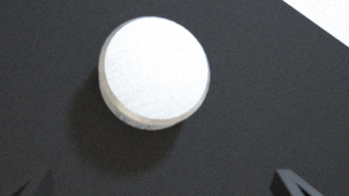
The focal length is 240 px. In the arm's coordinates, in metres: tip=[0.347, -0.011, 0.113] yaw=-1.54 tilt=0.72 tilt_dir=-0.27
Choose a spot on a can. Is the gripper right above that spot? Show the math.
Can: at (153, 73)
Going straight down, the gripper lands at: (127, 166)
Gap right in the picture ≈ 0.013 m
Gap up in the picture ≈ 0.068 m
Picture right, in the arm's axes = (cos(yaw), sin(yaw)) = (cos(-1.54), sin(-1.54)) = (0.031, -1.000)
Picture up, in the arm's axes = (-sin(yaw), cos(yaw)) = (1.000, 0.031)
Move = gap right × picture right + gap up × picture up = 0.013 × (0.031, -1.000) + 0.068 × (1.000, 0.031) = (0.068, -0.011) m
New position = tip + move = (0.347, -0.011) + (0.068, -0.011) = (0.415, -0.022) m
Length of the move = √(0.068² + (-0.011)²) = 0.069 m
Lined up (within 0.02 m)? 0.069 ≥ 0.02, so no
